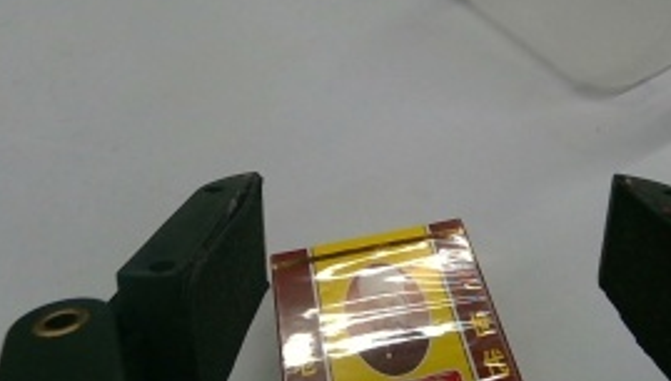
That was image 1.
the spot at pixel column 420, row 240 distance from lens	16 centimetres
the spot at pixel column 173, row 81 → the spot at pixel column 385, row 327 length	17 centimetres
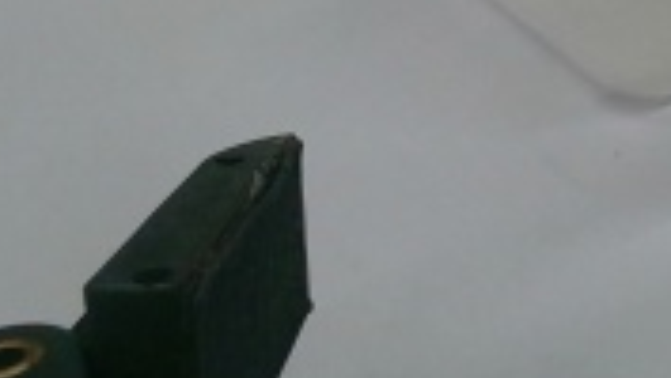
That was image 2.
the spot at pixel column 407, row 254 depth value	21 centimetres
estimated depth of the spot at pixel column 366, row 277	20 centimetres
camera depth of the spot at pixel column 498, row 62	25 centimetres
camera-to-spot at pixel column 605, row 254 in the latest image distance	20 centimetres
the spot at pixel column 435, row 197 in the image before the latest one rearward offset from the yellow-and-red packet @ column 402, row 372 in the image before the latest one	6 centimetres
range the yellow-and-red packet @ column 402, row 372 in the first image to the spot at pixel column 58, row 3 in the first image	28 centimetres
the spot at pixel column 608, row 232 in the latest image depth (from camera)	21 centimetres
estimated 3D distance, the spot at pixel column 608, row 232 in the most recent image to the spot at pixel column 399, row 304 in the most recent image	6 centimetres
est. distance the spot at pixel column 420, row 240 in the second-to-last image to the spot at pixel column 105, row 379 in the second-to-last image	12 centimetres
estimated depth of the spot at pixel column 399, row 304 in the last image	20 centimetres
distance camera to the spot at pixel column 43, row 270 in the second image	21 centimetres
